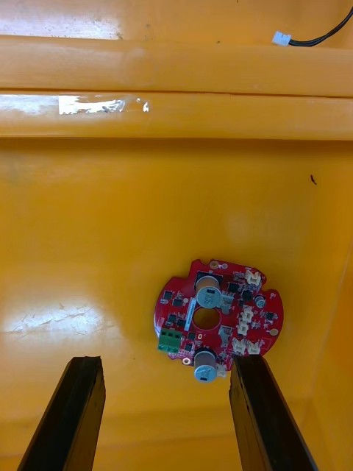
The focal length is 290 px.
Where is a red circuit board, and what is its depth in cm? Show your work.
Position in the image: (178, 305)
Endpoints: (159, 296), (278, 334)
Size in pixels = √((278 − 159)² + (334 − 296)²) = 125 px
Real size ≈ 9.3 cm
Depth = focal length × real size / size in pixels = 290 × 9.3 / 125 = 21.6 cm
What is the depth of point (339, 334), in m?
0.224
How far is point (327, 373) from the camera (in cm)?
23.9
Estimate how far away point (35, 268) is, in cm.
19.0
